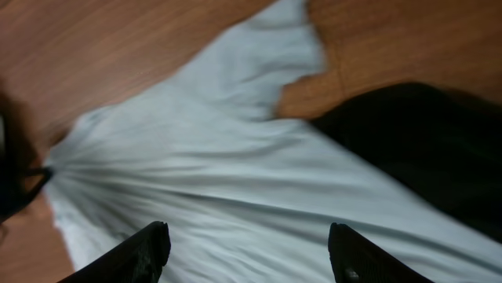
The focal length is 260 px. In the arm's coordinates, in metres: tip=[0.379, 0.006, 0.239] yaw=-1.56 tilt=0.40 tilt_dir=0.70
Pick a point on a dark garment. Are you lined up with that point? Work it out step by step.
Dark garment: pixel (424, 133)
Going straight down, the gripper lands at: (298, 144)
Offset right in the picture ≈ 0.142 m
Offset up in the picture ≈ 0.019 m
Picture right, in the arm's axes = (cos(yaw), sin(yaw)) = (cos(-1.56), sin(-1.56)) = (0.011, -1.000)
Picture up, in the arm's axes = (-sin(yaw), cos(yaw)) = (1.000, 0.011)
Move = offset right × picture right + offset up × picture up = 0.142 × (0.011, -1.000) + 0.019 × (1.000, 0.011) = (0.021, -0.142) m
Target = tip + move = (0.379, 0.006) + (0.021, -0.142) = (0.400, -0.136) m
Distance to move = √(0.021² + (-0.142)²) = 0.144 m
Lined up (within 0.02 m)? 0.144 ≥ 0.02, so no
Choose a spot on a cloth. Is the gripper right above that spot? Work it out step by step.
Cloth: pixel (182, 157)
Going straight down, the gripper lands at: (298, 144)
Offset right in the picture ≈ -0.172 m
Offset up in the picture ≈ -0.027 m
Picture right, in the arm's axes = (cos(yaw), sin(yaw)) = (cos(-1.56), sin(-1.56)) = (0.011, -1.000)
Picture up, in the arm's axes = (-sin(yaw), cos(yaw)) = (1.000, 0.011)
Move = offset right × picture right + offset up × picture up = -0.172 × (0.011, -1.000) + (-0.027) × (1.000, 0.011) = (-0.029, 0.172) m
Target = tip + move = (0.379, 0.006) + (-0.029, 0.172) = (0.350, 0.178) m
Distance to move = √((-0.029)² + 0.172²) = 0.174 m
Lined up (within 0.02 m)? 0.174 ≥ 0.02, so no
